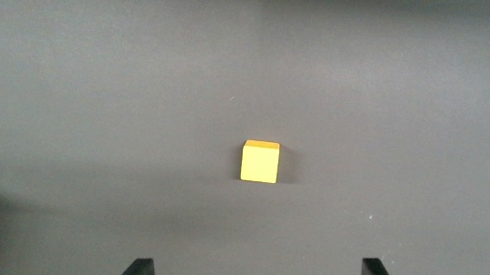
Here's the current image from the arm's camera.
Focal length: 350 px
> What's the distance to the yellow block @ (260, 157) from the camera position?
49.8 centimeters
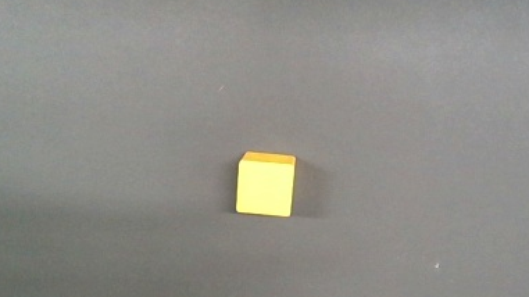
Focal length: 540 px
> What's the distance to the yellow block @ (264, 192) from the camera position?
50.0 centimeters
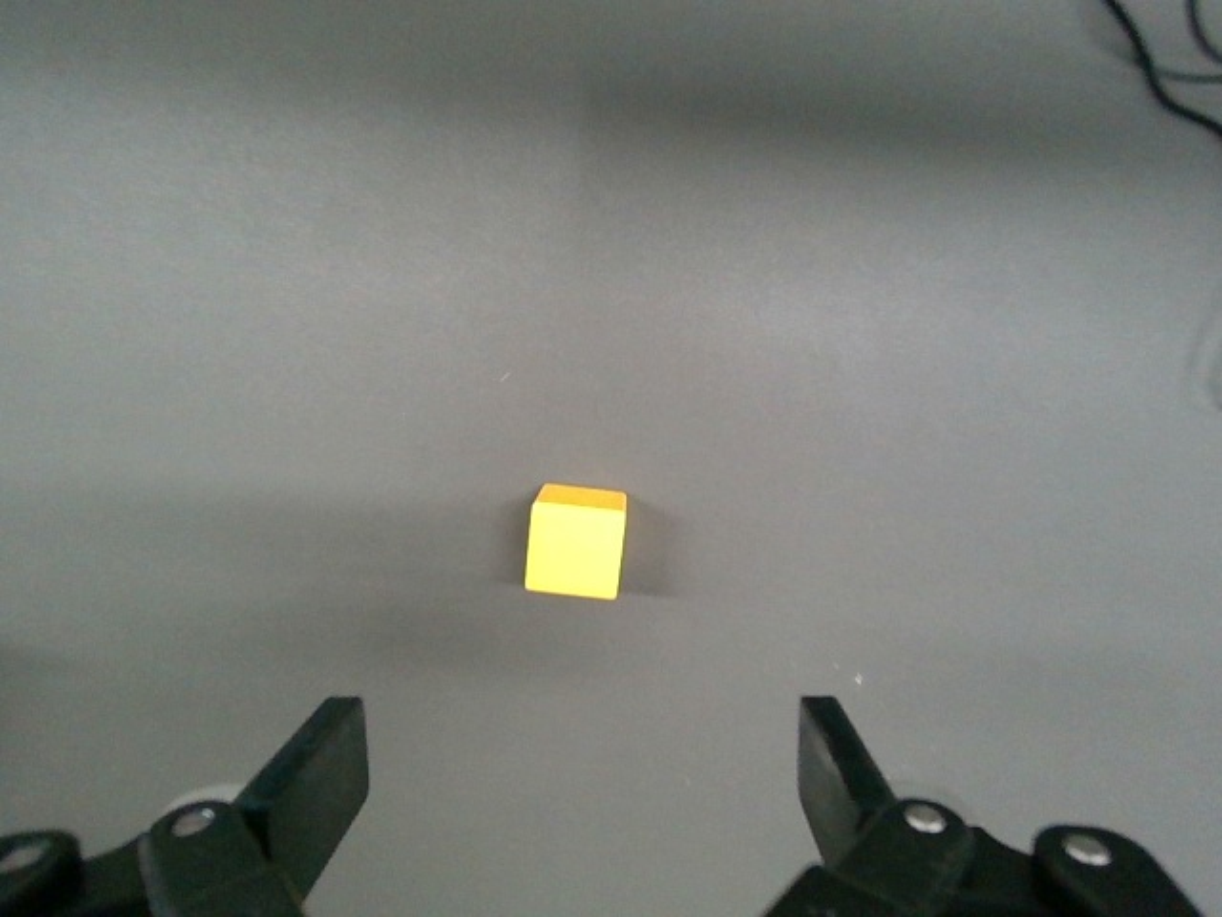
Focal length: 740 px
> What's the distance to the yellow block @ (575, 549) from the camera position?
40.1 centimeters
